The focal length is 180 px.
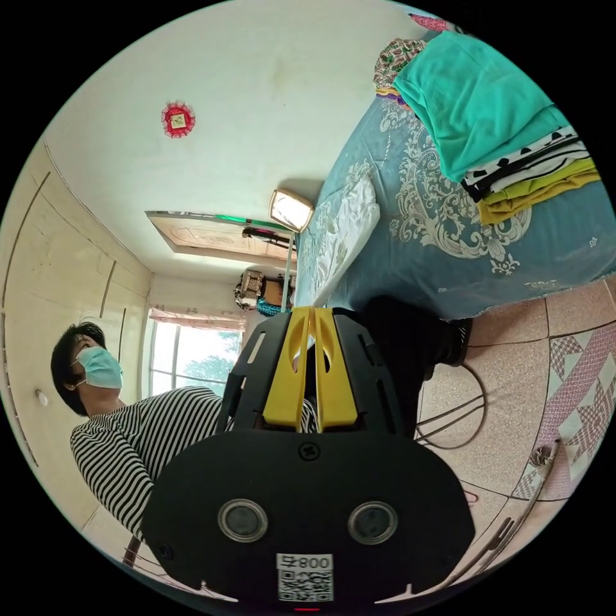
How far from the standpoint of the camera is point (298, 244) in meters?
1.780

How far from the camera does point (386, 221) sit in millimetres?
486

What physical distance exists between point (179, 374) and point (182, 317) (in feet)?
4.385

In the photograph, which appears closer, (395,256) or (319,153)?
(395,256)

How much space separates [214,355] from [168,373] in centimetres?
128.8

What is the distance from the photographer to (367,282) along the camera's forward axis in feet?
1.812

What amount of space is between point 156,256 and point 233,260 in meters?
1.665

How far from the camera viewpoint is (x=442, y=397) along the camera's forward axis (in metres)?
0.724

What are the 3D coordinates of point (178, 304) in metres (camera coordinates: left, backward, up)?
(2.879, -3.324, 0.194)

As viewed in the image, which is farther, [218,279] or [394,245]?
[218,279]

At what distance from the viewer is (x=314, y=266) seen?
1208 millimetres

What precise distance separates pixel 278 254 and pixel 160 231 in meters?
1.807

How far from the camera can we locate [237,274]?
3326 mm

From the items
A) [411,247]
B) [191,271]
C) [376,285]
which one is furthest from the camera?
[191,271]

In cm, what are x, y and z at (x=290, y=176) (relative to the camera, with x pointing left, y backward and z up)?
(15.0, -117.3, 108.1)

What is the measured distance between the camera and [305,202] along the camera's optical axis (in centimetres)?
133.5

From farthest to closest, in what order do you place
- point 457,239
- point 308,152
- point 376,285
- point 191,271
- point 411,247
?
1. point 191,271
2. point 308,152
3. point 376,285
4. point 411,247
5. point 457,239

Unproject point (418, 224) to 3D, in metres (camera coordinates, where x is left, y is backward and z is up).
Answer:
(-0.262, -0.357, 0.215)

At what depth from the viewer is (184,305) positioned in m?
3.369

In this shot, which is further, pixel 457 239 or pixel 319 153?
pixel 319 153

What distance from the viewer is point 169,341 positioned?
3.378 meters

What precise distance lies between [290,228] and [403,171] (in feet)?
4.647

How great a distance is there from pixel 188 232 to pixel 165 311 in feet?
7.213
